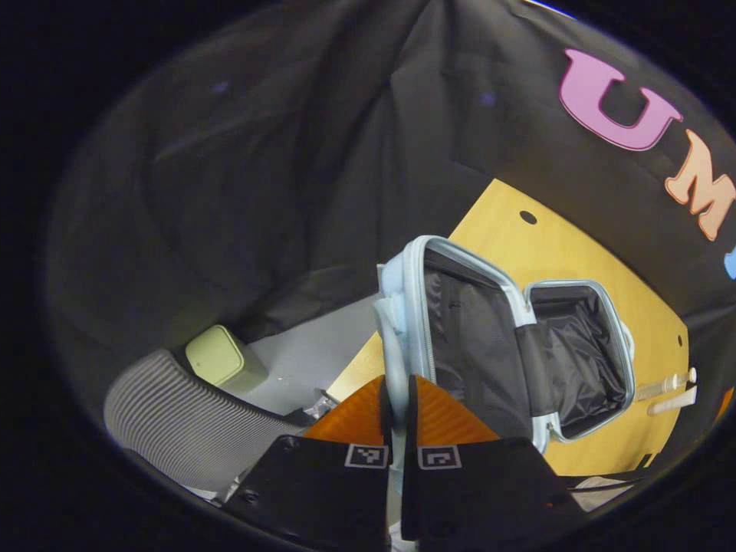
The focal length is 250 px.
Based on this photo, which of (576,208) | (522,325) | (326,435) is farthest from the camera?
(576,208)

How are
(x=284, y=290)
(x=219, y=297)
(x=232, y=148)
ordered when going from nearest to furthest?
(x=232, y=148) < (x=219, y=297) < (x=284, y=290)

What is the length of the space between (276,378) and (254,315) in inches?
14.67

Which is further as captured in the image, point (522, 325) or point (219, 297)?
point (219, 297)

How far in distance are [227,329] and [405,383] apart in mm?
889

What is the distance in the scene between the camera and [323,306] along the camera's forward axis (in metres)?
1.129

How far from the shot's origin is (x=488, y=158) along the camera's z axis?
0.588 metres

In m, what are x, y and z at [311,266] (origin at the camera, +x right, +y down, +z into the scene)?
(-0.217, -0.042, 0.924)

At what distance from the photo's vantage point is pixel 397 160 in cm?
74.3

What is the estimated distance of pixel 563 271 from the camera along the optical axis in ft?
1.445

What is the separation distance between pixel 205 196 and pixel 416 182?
677mm

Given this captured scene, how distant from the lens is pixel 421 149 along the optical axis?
68.0 cm

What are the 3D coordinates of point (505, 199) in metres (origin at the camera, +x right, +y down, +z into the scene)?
(0.380, -0.251, 0.583)

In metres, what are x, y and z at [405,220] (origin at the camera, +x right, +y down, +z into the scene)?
(0.151, -0.265, 0.993)

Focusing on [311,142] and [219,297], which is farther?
[219,297]

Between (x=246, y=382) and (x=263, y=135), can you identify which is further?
(x=246, y=382)

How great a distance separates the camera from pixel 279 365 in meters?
1.035

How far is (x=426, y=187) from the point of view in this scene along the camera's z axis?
0.808 m

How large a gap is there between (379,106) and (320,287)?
818mm

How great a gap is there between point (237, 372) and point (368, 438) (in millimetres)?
847

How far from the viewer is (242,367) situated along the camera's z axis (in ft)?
2.393

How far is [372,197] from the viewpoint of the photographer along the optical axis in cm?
84.5

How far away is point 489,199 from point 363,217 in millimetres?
474
